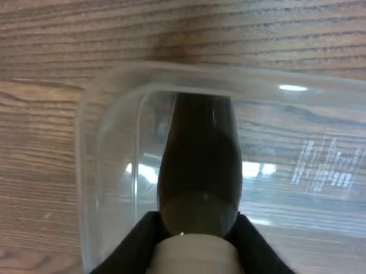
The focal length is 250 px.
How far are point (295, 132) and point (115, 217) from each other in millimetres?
155

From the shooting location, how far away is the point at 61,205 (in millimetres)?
209

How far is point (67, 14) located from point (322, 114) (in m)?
0.17

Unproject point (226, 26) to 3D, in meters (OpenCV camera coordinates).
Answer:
(0.026, -0.064, 0.142)

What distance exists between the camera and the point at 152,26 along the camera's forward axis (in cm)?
14.8

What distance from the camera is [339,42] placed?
138mm

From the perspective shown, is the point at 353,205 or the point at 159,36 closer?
the point at 159,36

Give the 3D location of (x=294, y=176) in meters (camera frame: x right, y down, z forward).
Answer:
(0.079, 0.028, 0.172)

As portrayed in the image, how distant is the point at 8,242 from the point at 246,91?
0.25 m

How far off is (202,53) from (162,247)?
0.378 feet

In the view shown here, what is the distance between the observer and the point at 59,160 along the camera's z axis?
19.2 cm

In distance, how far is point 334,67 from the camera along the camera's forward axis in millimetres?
143

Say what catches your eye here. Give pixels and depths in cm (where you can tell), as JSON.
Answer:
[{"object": "container", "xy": [88, 153], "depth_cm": 18.6}, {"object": "dark bottle", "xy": [200, 163]}, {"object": "pale cap", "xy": [193, 257], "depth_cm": 6.3}]

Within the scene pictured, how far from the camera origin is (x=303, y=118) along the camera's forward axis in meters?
0.16

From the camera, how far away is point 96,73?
0.16 metres

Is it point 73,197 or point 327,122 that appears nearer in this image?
point 327,122

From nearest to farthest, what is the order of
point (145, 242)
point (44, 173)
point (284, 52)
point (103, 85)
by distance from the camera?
1. point (145, 242)
2. point (284, 52)
3. point (103, 85)
4. point (44, 173)

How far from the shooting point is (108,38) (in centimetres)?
15.4
